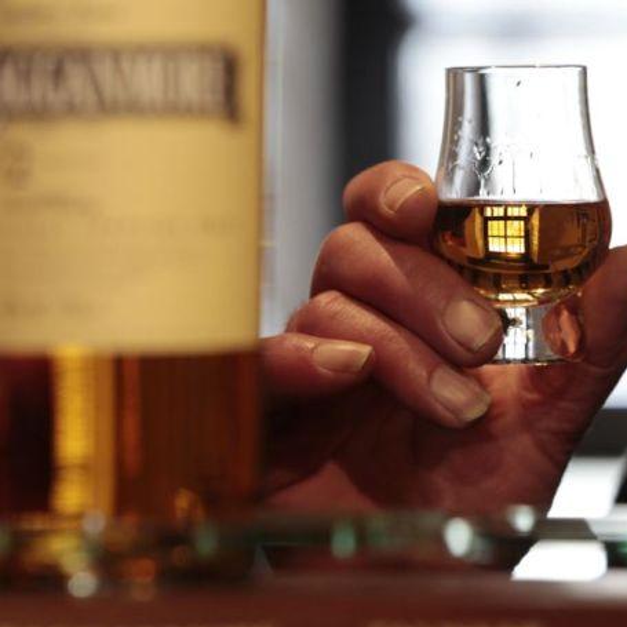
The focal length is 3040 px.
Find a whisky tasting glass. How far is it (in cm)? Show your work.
Location: (522, 199)
Endpoints: (509, 66), (539, 361)
Span in the image = √((539 − 509)² + (361 − 66)²) = 297 px
Real span ≈ 8.8 cm
Depth = focal length × real span ÷ span in the image = 3040 × 8.8 ÷ 297 = 90.1 cm
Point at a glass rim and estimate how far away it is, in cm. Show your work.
Location: (511, 68)
Endpoints: (445, 69), (586, 66)
Span in the image = √((586 − 445)² + (69 − 66)²) = 141 px
Real span ≈ 4.2 cm
Depth = focal length × real span ÷ span in the image = 3040 × 4.2 ÷ 141 = 90.6 cm
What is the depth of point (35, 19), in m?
0.64
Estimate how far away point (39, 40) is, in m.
0.64
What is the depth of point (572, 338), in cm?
91.6
